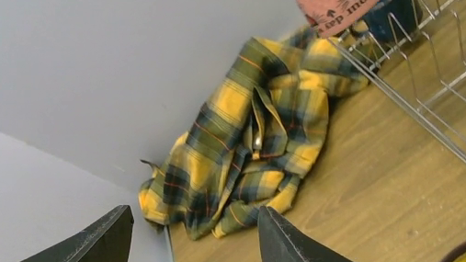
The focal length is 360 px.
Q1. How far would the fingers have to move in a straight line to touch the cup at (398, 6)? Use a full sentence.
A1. The distance separating the cup at (398, 6) from the fingertips is 44.2 cm.

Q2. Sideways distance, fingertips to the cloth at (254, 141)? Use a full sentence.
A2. The left-right offset of the cloth at (254, 141) with respect to the end effector is 7.8 cm to the right.

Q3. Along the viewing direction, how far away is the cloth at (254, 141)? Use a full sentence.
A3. The camera sees the cloth at (254, 141) at a depth of 58.5 cm.

